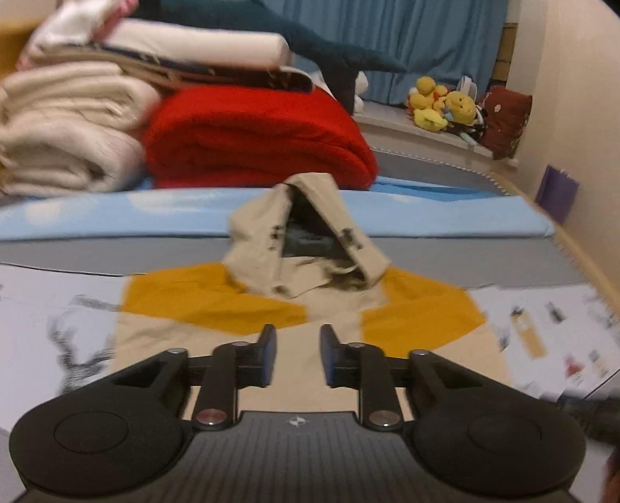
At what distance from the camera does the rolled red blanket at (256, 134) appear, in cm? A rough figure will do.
about 59 centimeters
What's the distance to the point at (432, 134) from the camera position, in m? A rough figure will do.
about 1.16 meters
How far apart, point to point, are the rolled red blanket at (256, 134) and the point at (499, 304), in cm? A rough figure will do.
about 62 centimeters
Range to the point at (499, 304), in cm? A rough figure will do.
about 51 centimeters
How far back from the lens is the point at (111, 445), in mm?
about 41 millimeters
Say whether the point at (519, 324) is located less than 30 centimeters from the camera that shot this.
no
